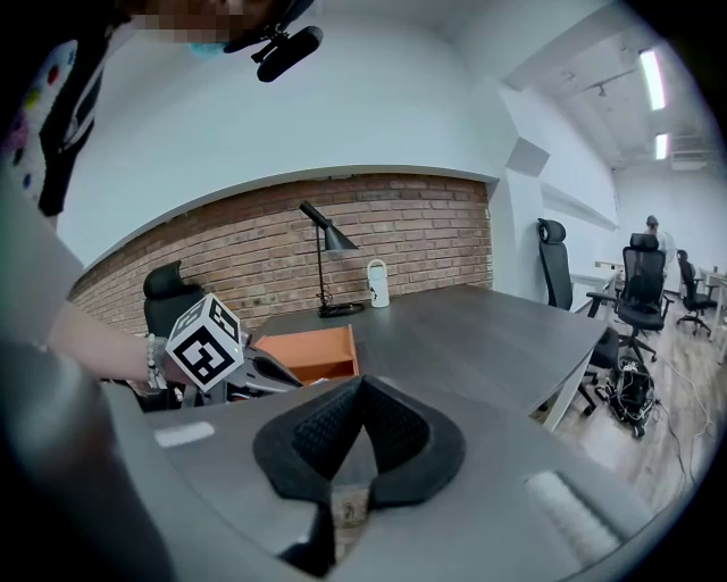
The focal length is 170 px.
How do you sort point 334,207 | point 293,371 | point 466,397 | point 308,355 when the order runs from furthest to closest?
point 334,207, point 308,355, point 293,371, point 466,397

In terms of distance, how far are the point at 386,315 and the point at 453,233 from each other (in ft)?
2.342

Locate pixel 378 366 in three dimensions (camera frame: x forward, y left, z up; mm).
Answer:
(386, -40, -179)

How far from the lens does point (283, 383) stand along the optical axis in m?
0.222

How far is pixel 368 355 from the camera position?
0.440 m

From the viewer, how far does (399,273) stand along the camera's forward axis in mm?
965

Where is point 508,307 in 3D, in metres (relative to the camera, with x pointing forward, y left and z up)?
(0.575, -0.598, -0.068)

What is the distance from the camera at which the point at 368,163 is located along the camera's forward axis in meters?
0.702

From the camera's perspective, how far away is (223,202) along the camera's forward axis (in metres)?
0.742

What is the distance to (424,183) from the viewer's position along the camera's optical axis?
2.919 feet

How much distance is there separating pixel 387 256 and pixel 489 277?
0.790 m

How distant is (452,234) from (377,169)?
592 mm

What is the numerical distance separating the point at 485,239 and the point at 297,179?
1.229 meters

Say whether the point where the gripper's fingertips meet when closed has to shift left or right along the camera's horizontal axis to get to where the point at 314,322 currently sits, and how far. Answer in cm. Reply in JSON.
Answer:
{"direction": "left", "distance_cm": 20.1}

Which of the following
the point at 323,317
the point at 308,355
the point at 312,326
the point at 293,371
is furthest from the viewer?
the point at 323,317

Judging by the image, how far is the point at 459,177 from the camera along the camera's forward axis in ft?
2.831

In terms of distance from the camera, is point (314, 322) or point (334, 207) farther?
point (334, 207)

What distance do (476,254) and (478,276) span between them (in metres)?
0.159

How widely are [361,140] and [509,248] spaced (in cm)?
107.9

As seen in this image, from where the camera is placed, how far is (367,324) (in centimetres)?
64.4

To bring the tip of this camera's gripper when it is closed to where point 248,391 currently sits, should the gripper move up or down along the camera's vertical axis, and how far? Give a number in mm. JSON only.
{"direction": "down", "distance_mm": 74}

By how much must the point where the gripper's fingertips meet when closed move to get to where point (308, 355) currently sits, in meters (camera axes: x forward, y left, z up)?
(0.233, 0.105, -0.082)

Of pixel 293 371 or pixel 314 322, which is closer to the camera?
pixel 293 371

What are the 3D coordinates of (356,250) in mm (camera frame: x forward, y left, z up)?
(907, 30, 216)

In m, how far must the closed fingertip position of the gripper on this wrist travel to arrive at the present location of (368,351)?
0.369

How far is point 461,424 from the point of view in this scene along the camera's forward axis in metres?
0.202
